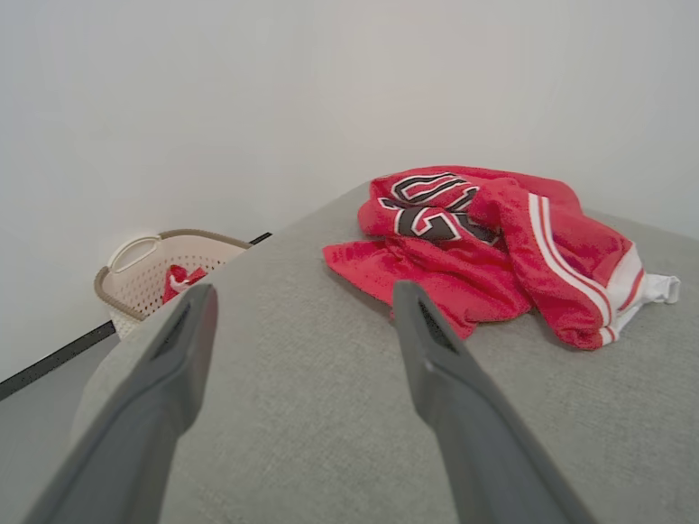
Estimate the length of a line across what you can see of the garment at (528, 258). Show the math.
Actual size ≈ 21.9 cm
Edge pixels: (355, 240), (647, 271)
Apparent size = √((647 − 355)² + (271 − 240)²) = 294 px
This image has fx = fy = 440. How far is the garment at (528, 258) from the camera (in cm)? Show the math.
Depth = focal length × actual size / apparent size = 440 × 21.9 / 294 = 32.8 cm
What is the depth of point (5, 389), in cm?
68.2
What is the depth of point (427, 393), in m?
0.078
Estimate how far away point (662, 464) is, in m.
0.229
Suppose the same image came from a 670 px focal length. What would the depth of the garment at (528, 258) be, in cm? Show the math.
Depth = focal length × actual size / apparent size = 670 × 21.9 / 294 = 49.9 cm
